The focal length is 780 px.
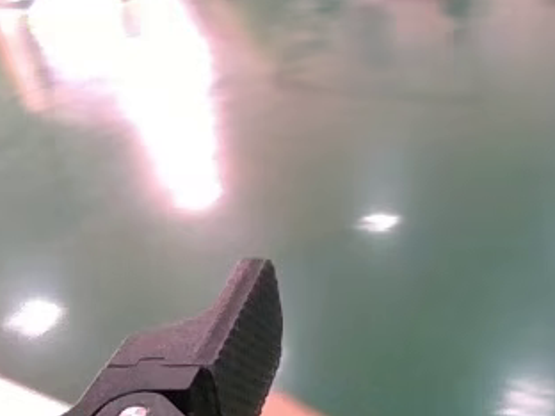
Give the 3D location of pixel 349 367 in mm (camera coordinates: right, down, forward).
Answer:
(182, 396, 1933)

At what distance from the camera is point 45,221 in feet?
9.803

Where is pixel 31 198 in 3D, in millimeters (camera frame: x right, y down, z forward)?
(-877, -31, 3193)

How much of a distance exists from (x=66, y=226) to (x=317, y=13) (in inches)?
100.09

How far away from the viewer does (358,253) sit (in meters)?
2.403

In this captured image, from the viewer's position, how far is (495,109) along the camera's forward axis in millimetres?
3201

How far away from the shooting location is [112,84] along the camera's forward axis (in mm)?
4216

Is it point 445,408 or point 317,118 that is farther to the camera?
point 317,118

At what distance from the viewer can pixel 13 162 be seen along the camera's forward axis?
3.521 metres

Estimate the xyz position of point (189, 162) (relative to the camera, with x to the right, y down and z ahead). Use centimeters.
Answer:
(-32.0, -17.5, 323.6)

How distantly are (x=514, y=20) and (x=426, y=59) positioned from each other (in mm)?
794

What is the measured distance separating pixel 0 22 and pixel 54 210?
294.6cm

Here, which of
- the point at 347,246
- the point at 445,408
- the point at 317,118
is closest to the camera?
the point at 445,408

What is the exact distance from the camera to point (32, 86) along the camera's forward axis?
4.343 meters

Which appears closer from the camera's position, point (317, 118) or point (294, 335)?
point (294, 335)

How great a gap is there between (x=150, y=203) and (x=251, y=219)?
1.444ft

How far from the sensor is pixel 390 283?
7.303 feet

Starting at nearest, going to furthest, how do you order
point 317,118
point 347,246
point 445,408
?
point 445,408
point 347,246
point 317,118

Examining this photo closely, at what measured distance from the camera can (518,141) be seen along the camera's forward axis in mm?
2891

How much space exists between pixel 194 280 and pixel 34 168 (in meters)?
1.264

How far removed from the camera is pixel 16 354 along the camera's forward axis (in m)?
2.289

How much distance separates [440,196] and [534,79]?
117.1cm
